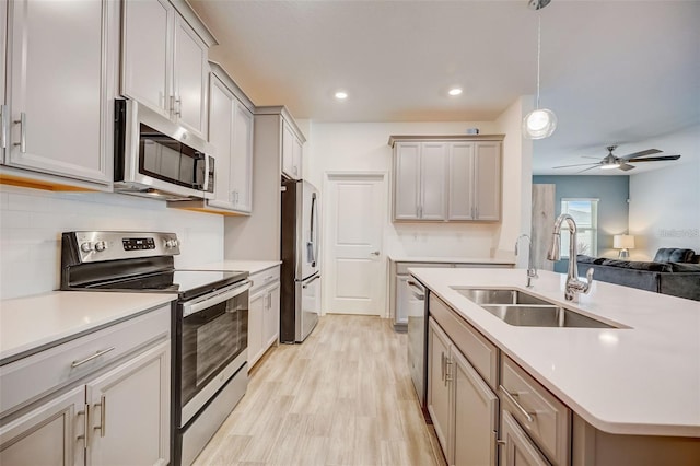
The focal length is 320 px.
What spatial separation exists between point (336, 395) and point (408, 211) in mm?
2617

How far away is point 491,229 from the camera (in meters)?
4.53

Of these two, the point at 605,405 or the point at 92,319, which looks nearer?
the point at 605,405

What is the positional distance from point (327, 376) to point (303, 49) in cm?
286

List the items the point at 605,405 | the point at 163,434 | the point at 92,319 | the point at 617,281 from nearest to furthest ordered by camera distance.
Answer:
the point at 605,405, the point at 92,319, the point at 163,434, the point at 617,281

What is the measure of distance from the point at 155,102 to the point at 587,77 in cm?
391

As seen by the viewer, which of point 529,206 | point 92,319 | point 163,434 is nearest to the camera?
point 92,319

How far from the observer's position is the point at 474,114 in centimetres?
432

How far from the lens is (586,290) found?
4.74 feet

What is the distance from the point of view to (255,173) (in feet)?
11.1

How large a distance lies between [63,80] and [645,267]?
5.83 metres

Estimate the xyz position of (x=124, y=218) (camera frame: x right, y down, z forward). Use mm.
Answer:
(-1407, -92, 2021)

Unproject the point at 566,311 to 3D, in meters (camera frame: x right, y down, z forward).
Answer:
(0.99, 0.36, 1.49)

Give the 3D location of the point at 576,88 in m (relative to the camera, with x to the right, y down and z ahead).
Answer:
(2.49, -1.59, 3.56)

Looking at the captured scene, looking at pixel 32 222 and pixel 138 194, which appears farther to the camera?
pixel 138 194

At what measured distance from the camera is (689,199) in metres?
6.55

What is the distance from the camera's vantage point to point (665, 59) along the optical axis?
2.98 m

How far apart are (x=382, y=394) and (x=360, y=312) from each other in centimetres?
230

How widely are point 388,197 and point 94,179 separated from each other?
3.66 meters

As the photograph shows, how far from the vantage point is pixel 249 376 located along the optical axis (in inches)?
106

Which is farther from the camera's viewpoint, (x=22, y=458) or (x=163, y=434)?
(x=163, y=434)

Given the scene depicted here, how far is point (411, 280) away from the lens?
8.37 feet

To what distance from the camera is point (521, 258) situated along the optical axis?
12.4 ft
